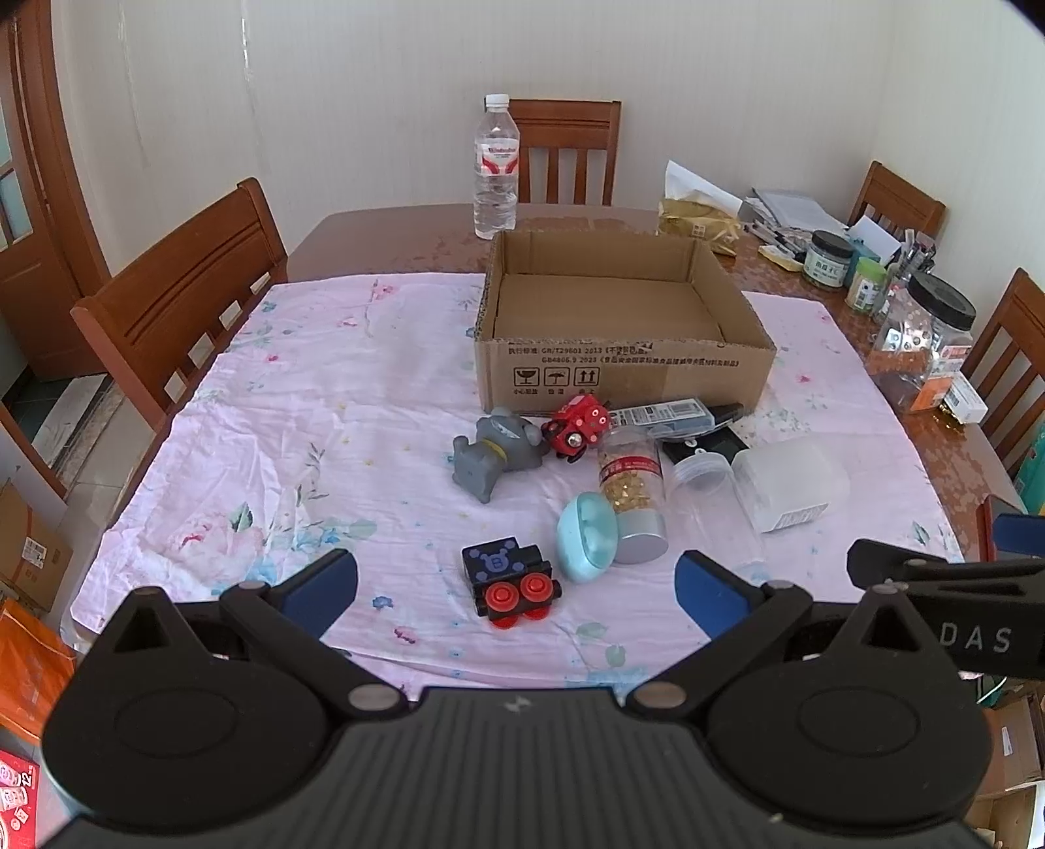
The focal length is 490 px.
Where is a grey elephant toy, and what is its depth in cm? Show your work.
Position in the image: (509, 443)
Edges: (454, 481), (534, 424)
Size in pixels = √((534 - 454)² + (481 - 424)²) = 98 px
True size ≈ 7.2 cm
Distance = focal length × true size / size in pixels = 490 × 7.2 / 98 = 36.0 cm
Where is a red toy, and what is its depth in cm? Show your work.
Position in the image: (575, 428)
Edges: (552, 448), (601, 405)
Size in pixels = √((601 - 552)² + (448 - 405)²) = 65 px
True size ≈ 4.9 cm
Distance = focal length × true size / size in pixels = 490 × 4.9 / 65 = 36.9 cm
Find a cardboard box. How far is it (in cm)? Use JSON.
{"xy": [633, 319], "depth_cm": 51.0}
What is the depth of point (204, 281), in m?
0.561
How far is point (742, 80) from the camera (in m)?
1.050
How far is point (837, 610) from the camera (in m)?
0.081
